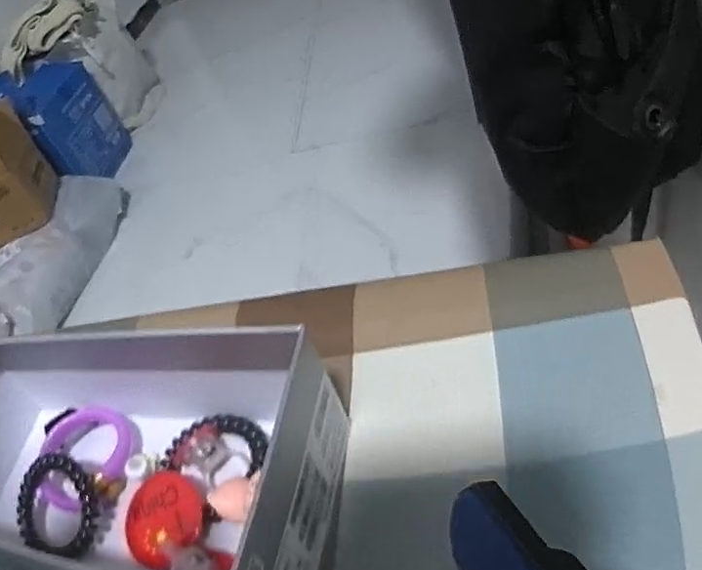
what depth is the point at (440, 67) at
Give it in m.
About 1.27 m

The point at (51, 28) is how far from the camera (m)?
About 1.19 m

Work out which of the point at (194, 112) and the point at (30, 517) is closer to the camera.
The point at (30, 517)

